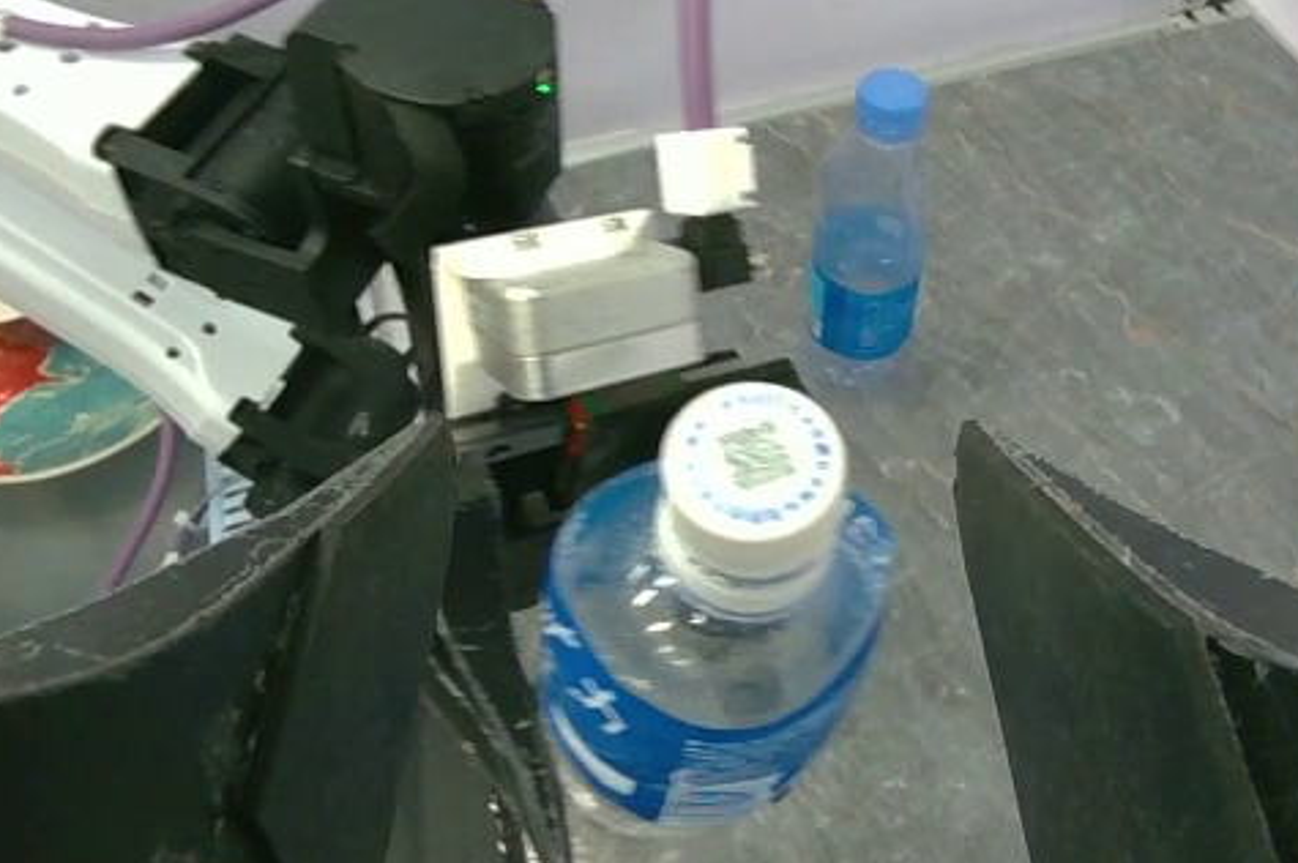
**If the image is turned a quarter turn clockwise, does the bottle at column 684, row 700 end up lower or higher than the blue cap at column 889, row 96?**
higher

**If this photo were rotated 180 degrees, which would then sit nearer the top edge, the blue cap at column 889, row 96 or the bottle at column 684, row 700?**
the bottle

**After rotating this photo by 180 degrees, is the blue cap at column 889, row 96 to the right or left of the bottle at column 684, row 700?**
left

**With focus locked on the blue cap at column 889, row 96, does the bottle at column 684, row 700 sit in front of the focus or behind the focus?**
in front of the focus

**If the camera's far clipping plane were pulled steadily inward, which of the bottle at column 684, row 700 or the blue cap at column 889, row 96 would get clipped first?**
the blue cap

